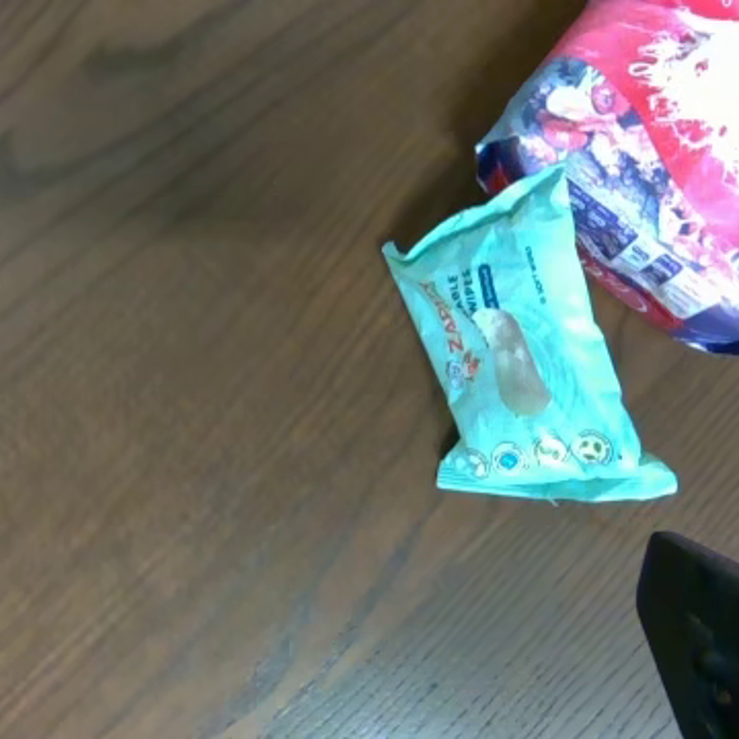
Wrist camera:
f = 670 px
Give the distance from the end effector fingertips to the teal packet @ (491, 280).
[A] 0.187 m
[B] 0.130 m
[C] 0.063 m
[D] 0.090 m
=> A
